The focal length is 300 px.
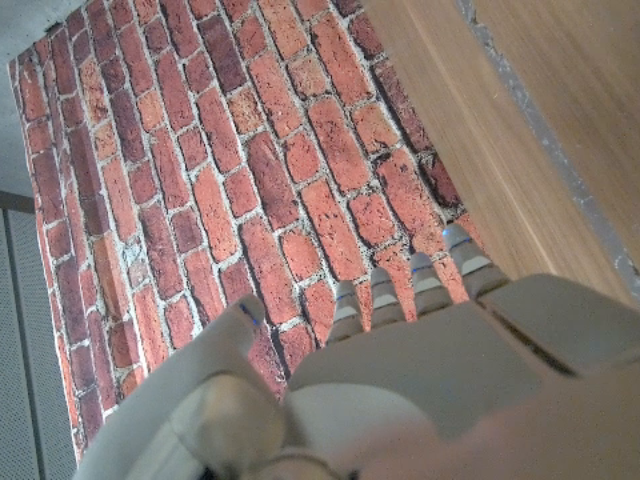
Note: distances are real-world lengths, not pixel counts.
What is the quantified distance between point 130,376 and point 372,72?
730mm

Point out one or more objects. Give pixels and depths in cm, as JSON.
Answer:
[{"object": "brick wall", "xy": [240, 174], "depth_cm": 60.3}]

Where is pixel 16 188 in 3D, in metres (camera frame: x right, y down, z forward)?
(-1.353, -0.209, 1.366)

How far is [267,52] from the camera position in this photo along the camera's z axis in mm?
631

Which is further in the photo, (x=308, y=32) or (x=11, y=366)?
(x=11, y=366)

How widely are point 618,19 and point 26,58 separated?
1297 mm

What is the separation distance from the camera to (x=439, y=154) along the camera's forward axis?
0.490 meters

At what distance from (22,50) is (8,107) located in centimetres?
23.9

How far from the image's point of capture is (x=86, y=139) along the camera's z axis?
75.4 cm

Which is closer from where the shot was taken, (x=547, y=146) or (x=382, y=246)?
(x=547, y=146)

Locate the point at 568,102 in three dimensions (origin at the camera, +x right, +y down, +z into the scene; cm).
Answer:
(15.3, -7.8, 18.1)

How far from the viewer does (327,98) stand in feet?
1.891

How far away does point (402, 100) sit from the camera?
53.5 cm

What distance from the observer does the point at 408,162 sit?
512mm

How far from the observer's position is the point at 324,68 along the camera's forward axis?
1.928 ft

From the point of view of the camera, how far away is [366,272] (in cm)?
50.3

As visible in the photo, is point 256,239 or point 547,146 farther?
point 256,239

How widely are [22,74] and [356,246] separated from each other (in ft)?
3.555
